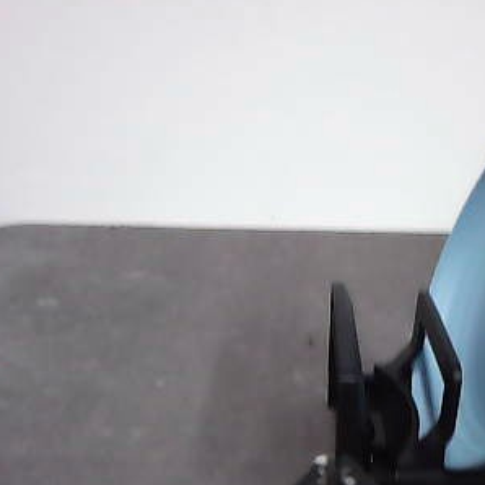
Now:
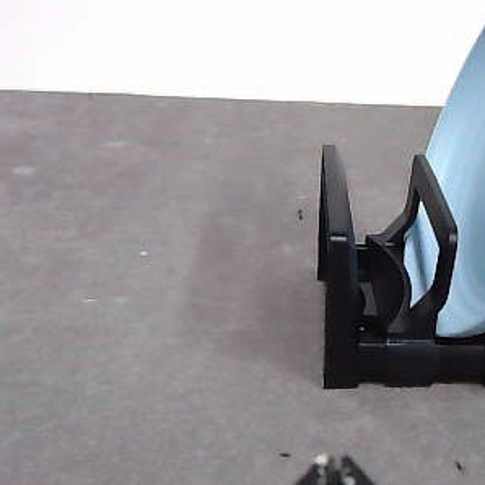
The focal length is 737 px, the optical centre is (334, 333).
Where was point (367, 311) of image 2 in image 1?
[376, 441]
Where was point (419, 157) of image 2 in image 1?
[423, 294]
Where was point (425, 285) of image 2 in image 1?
[433, 417]
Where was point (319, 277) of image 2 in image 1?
[330, 406]
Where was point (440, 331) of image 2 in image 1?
[449, 463]
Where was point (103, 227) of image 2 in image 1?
[122, 357]
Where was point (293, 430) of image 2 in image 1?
out of view
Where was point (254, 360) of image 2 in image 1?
out of view
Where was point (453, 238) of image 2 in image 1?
[456, 375]
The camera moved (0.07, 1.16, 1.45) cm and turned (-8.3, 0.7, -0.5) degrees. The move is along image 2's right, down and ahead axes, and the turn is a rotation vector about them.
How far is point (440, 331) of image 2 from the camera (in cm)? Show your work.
In image 1: (449, 463)
Lens distortion: small
Corrected for the turn = (449, 463) rotated by (8.3, -0.7, 0.5) degrees = (437, 356)
Shift in y = 356 - 331 = 25 px
Pixels from centre = 356 - 333 = 23 px
Depth = (focal length * move down - pixels from centre * move ahead) / shift = (737 * 1.16 - 23 * 1.45) / 25 = (854.92 - 33.35) / 25 = 821.57 / 25 = 32.9 cm
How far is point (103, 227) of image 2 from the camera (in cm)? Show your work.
In image 1: (122, 357)
Lens distortion: small
Corrected for the turn = (122, 357) rotated by (8.3, -0.7, 0.5) degrees = (111, 248)
Shift in y = 248 - 227 = 21 px
Pixels from centre = 248 - 333 = -85 px
Depth = (focal length * move down - pixels from centre * move ahead) / shift = (737 * 1.16 - (-85) * 1.45) / 21 = (854.92 - (-123.25)) / 21 = 978.17 / 21 = 46.6 cm
